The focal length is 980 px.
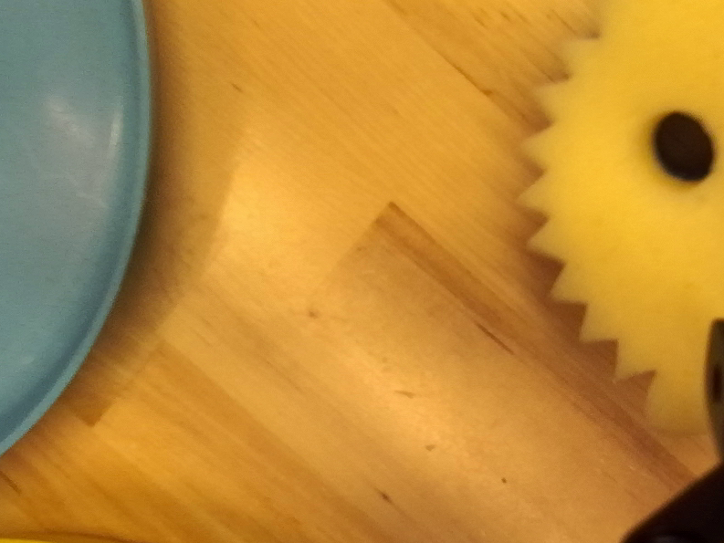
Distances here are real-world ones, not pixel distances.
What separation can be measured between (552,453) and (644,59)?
0.337 feet

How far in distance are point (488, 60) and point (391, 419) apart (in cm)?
9.5

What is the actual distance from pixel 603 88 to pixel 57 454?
0.18 meters

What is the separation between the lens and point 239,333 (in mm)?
263

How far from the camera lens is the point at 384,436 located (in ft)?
0.85

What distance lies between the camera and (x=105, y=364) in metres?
0.28

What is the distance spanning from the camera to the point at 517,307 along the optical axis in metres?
0.24

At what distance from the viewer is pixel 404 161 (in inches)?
9.53

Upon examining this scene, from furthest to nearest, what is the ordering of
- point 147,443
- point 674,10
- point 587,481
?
1. point 147,443
2. point 674,10
3. point 587,481

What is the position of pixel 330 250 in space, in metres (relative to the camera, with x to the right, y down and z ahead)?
(-0.007, -0.005, 0.252)

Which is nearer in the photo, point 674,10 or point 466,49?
point 674,10

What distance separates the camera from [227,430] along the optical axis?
0.885 feet

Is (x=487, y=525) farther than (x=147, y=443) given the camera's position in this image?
No

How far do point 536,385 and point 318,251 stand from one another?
0.07 m

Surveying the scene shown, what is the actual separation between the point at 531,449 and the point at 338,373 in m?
0.05

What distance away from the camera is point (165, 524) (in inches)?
11.04

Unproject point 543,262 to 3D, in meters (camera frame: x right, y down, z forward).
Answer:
(0.045, -0.002, 0.237)

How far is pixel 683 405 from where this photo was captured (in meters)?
0.21

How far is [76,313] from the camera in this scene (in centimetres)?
26.6

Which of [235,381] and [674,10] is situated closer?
[674,10]

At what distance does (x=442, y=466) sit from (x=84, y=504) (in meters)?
0.10

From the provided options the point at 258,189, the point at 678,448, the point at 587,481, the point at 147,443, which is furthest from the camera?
the point at 147,443

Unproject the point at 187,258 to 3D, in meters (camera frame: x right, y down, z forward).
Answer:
(-0.044, -0.003, 0.263)
